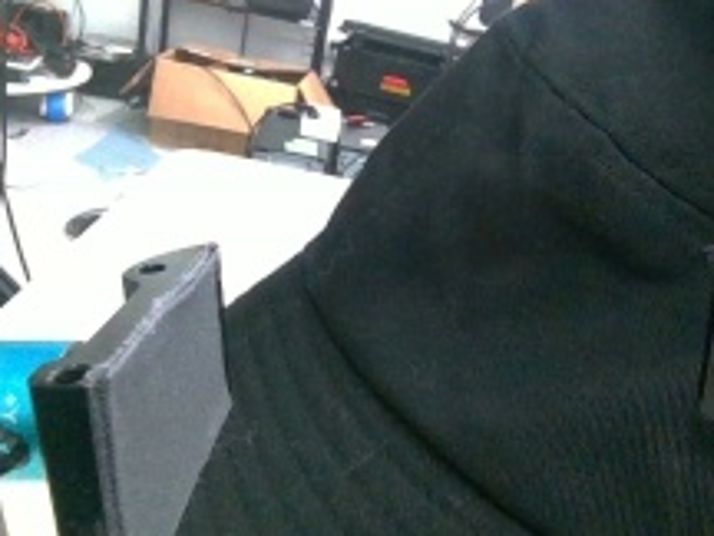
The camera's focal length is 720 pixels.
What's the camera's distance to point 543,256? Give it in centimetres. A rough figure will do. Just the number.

16

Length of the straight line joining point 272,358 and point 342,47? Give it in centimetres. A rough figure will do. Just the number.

275

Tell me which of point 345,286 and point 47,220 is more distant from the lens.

point 47,220

